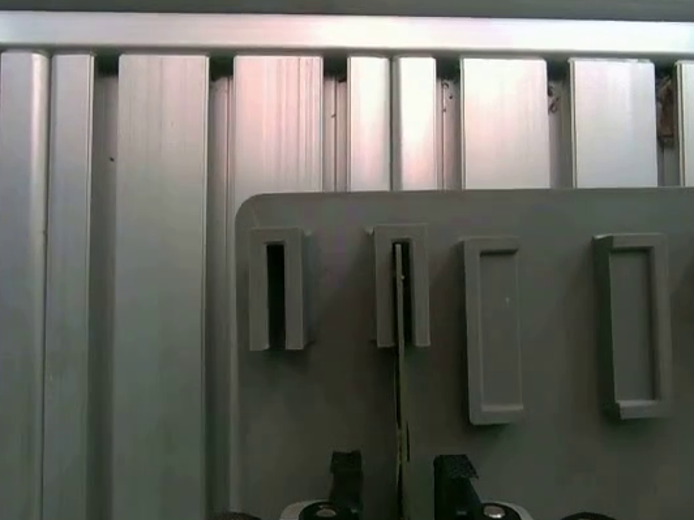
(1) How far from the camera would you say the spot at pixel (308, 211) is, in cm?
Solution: 17.1 centimetres
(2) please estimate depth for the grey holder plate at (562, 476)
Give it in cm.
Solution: 16.5 centimetres
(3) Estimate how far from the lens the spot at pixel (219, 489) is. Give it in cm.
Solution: 17.3 centimetres
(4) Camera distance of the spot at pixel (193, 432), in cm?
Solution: 17.4 centimetres
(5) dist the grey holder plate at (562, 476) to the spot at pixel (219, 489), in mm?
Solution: 115 millimetres
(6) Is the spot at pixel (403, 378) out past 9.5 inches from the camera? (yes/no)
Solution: No
